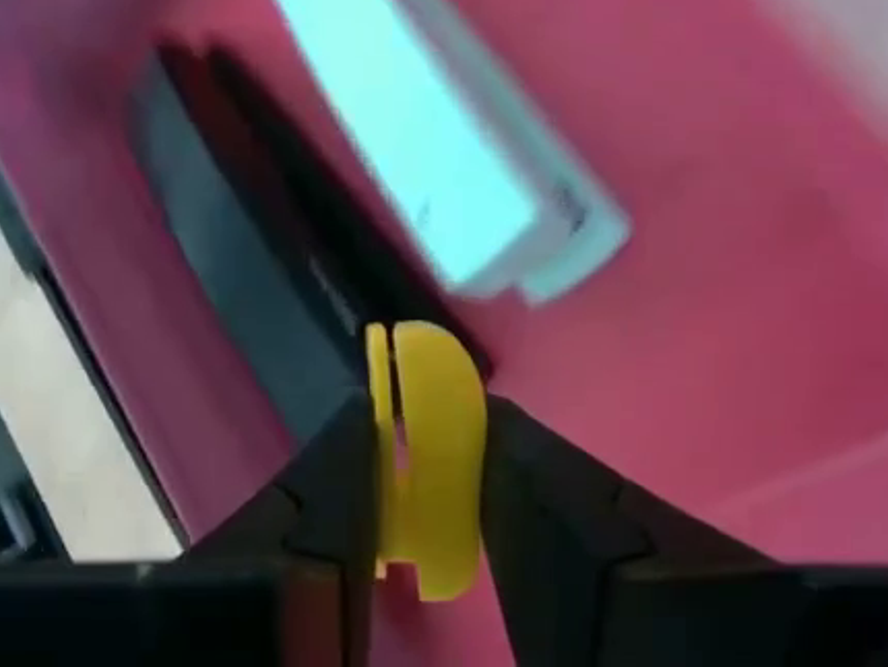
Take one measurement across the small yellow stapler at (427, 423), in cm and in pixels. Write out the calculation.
Physical size ≈ 4.0 cm
Edge pixels: (423, 320), (435, 600)
Size in pixels = √((435 - 423)² + (600 - 320)²) = 280 px
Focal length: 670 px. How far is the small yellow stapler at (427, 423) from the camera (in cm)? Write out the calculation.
Distance from the camera = focal length · physical size / size in pixels = 670 · 4.0 / 280 = 9.6 cm
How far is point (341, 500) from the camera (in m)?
0.071
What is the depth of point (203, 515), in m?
0.197
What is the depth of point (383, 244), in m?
0.213
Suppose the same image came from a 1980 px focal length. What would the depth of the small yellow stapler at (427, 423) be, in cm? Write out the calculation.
Distance from the camera = focal length · physical size / size in pixels = 1980 · 4.0 / 280 = 28.3 cm
